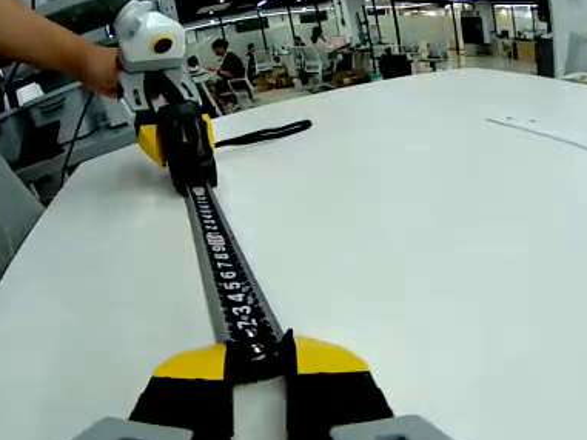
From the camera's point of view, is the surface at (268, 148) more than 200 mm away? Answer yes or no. Yes
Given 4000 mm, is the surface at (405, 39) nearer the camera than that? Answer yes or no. No
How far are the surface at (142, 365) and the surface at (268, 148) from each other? 304 mm
